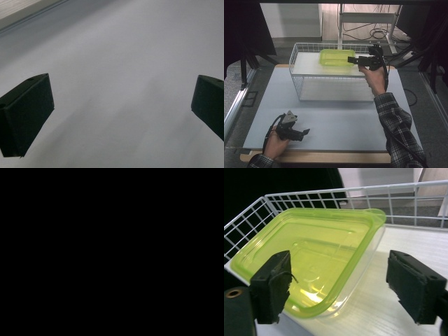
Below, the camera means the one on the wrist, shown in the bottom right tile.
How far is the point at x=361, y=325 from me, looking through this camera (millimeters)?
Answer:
125
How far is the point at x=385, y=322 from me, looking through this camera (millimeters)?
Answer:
121
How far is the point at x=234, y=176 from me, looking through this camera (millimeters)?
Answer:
967
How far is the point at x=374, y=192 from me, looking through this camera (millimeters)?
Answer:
1705
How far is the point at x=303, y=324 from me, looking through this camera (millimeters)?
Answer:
141
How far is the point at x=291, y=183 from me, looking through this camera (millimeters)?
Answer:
1348
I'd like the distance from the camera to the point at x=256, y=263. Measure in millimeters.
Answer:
172
